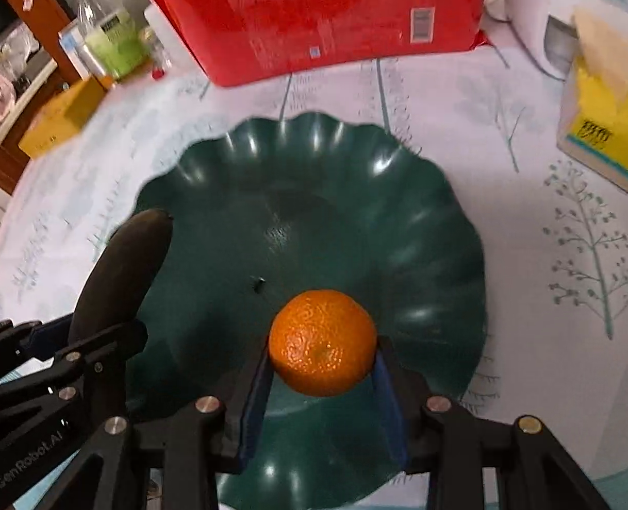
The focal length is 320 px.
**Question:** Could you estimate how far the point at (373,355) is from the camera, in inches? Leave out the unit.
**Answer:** 4

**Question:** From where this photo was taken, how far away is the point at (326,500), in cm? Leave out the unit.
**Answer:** 11

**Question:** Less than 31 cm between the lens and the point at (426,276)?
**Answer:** Yes.

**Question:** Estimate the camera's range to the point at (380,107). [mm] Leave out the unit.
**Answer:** 225

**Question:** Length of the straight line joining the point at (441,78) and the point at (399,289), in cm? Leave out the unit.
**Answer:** 20

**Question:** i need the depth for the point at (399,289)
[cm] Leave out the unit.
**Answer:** 16

